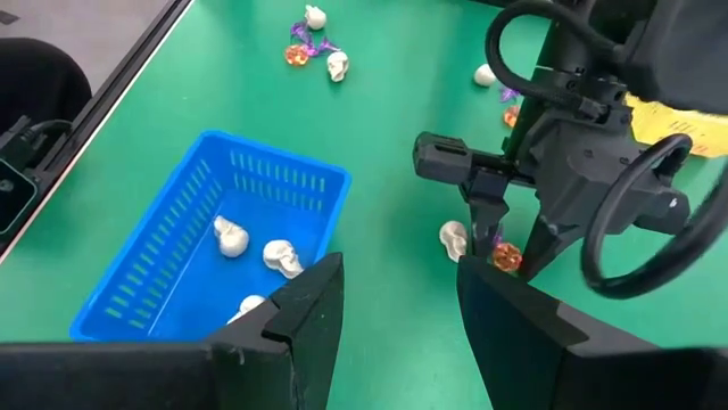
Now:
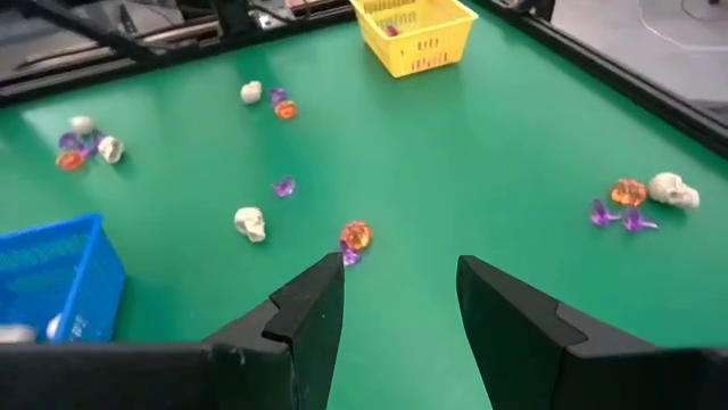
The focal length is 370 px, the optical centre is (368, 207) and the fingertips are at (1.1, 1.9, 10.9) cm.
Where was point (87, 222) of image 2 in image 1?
[338, 174]
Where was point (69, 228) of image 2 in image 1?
[323, 170]
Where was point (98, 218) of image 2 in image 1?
[346, 173]
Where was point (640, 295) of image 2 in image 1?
out of view
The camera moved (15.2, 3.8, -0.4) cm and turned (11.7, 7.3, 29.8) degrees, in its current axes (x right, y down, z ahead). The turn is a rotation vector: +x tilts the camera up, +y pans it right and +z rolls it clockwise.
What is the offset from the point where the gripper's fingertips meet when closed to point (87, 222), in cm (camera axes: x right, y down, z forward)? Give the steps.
Same point in image 1: (338, 174)
Lens distortion: small
Corrected for the turn = (338, 174) rotated by (-11.7, -7.3, -29.8) degrees = (298, 279)
Disparity in x = 298 - 87 = 211 px
Pixels from centre = 298 - 368 = -70 px
Depth = (focal length * move right - pixels from centre * move ahead) / disparity = (370 * 15.2 - (-70) * (-0.4)) / 211 = (5624 - 28) / 211 = 5596 / 211 = 26.5 cm
Right of the camera ≈ -20.5 cm
Down from the camera ≈ 1.1 cm
Offset = (right, down, depth) - fingertips = (-20.5, 1.1, 26.5) - (1.1, 1.9, 10.9) = (-21.6, -0.8, 15.6) cm
If I closed now, would that point be between the fingertips? no
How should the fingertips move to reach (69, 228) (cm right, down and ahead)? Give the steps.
Same point in image 1: (323, 170)
Lens distortion: small
Corrected for the turn = (323, 170) rotated by (-11.7, -7.3, -29.8) degrees = (282, 283)
Disparity in x = 282 - 69 = 213 px
Pixels from centre = 282 - 368 = -86 px
Depth = (focal length * move right - pixels from centre * move ahead) / disparity = (370 * 15.2 - (-86) * (-0.4)) / 213 = (5624 - 34.4) / 213 = 5589.6 / 213 = 26.2 cm
Right of the camera ≈ -21.5 cm
Down from the camera ≈ 1.5 cm
Offset = (right, down, depth) - fingertips = (-21.5, 1.5, 26.2) - (1.1, 1.9, 10.9) = (-22.6, -0.4, 15.3) cm
If I closed now, would that point be between the fingertips? no
